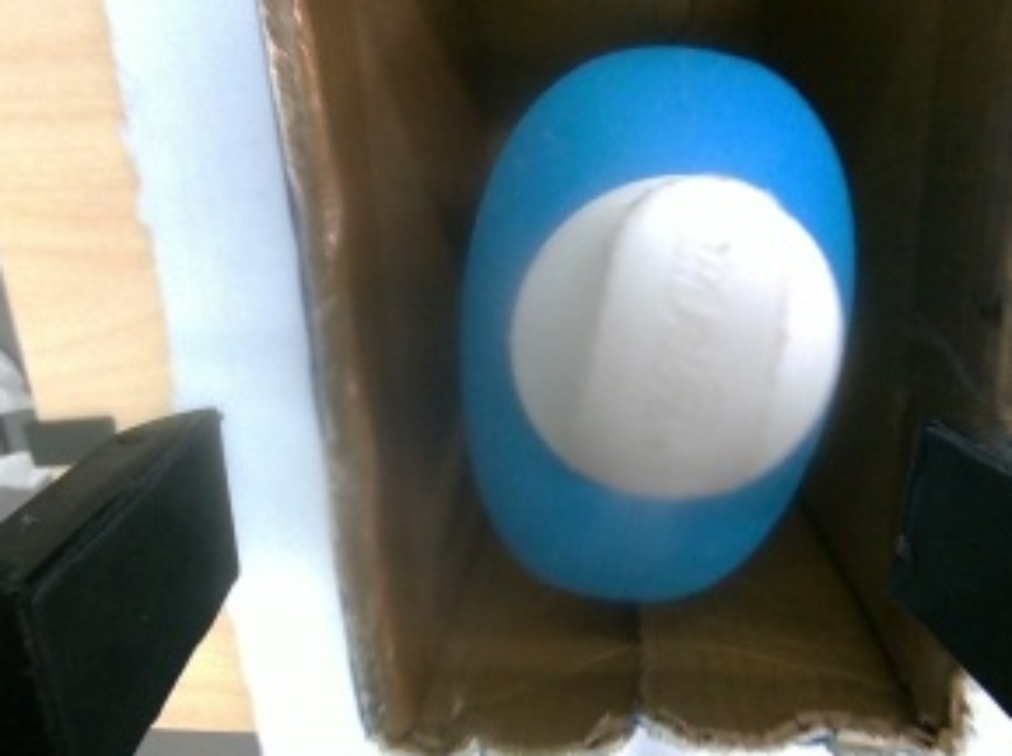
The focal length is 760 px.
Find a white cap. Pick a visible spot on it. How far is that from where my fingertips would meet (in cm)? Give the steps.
Where the fingertips would meet: at (555, 434), depth ≈ 11.2 cm
White cap: at (681, 309), depth ≈ 6.9 cm
Ahead = object depth - fingertip depth = 6.9 - 11.2 = -4.3 cm
Right of the fingertips ≈ 0.8 cm
Down from the fingertips ≈ -1.2 cm
Distance = √(ahead² + right² + down²) = √((-4.3)² + 0.8² + (-1.2)²) = 4.5 cm
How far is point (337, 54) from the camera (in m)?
0.114
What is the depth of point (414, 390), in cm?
14.6
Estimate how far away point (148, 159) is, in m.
0.284
